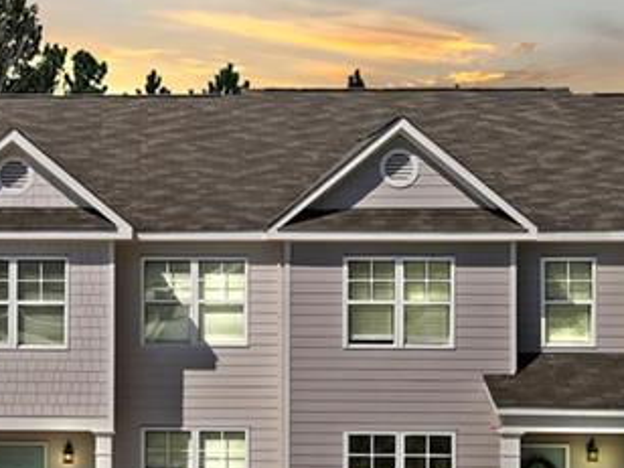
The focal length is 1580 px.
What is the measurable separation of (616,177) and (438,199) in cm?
384

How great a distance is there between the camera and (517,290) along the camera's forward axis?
25590mm

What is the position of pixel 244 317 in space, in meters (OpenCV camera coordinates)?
(-1.08, 1.31, 25.09)

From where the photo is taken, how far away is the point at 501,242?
974 inches

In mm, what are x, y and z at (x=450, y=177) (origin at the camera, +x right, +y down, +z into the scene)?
(2095, -874, 24950)

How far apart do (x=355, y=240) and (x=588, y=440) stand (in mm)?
5000

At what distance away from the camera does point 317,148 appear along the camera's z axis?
91.0ft

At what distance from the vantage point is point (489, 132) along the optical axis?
2871 cm

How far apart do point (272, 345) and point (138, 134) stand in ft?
17.5

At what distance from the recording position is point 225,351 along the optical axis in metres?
24.9

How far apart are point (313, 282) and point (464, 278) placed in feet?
7.61

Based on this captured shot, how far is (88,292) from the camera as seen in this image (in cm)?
2367

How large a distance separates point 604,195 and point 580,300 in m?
1.90

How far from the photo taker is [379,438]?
2444 centimetres

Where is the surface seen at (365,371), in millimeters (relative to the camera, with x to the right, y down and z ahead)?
(791, 2097, 24458)

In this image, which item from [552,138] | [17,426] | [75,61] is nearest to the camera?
[17,426]

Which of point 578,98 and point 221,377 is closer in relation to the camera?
point 221,377

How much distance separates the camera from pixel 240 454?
24884 millimetres

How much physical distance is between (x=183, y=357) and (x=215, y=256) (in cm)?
168

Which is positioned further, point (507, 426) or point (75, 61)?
point (75, 61)

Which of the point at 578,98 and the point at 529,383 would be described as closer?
the point at 529,383

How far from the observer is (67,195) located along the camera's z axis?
23933 millimetres

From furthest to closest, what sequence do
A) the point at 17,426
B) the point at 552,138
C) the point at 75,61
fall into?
the point at 75,61, the point at 552,138, the point at 17,426
